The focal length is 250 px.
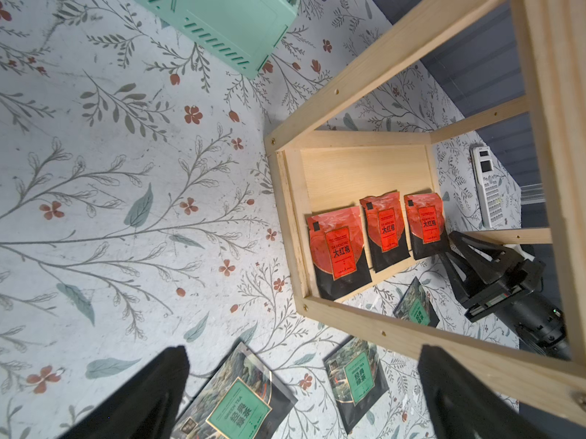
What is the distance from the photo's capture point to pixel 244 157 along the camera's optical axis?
253 millimetres

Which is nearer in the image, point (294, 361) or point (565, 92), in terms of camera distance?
point (565, 92)

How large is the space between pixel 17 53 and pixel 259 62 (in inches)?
6.84

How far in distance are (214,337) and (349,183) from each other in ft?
0.692

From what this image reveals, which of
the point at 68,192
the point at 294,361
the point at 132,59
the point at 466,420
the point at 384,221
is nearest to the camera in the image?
the point at 466,420

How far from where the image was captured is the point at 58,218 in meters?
0.176

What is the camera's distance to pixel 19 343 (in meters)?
0.161

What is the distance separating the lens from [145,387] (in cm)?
7.4

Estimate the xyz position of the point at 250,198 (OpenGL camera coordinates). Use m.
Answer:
(-0.042, 0.020, -0.252)

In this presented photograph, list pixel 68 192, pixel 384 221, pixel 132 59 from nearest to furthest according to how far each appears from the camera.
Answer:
pixel 68 192
pixel 132 59
pixel 384 221

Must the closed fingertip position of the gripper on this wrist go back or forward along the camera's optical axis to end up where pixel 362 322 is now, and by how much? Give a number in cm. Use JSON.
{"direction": "forward", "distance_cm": 9.1}

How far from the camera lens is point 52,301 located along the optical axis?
0.560ft

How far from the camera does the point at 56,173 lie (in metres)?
0.178

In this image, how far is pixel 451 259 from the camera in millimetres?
374

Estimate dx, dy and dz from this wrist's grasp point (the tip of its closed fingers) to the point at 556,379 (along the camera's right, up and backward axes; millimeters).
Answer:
(103, -10, 0)

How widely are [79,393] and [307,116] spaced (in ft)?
0.816

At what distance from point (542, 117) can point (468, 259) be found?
0.291 metres

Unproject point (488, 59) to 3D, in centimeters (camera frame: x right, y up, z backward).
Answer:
(36.6, 28.0, -44.6)

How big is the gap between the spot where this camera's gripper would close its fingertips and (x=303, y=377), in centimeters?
20.2

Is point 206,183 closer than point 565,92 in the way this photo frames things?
No

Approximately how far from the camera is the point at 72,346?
0.174 metres

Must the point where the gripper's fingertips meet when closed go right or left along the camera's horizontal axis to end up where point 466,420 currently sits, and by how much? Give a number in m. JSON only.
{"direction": "right", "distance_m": 0.046}

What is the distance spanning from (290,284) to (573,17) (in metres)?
0.248

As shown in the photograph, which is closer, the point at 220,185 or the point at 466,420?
the point at 466,420

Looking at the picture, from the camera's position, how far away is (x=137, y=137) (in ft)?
0.676

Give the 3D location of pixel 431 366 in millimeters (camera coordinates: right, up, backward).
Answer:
(49, -48, -85)

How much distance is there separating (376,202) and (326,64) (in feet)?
0.606
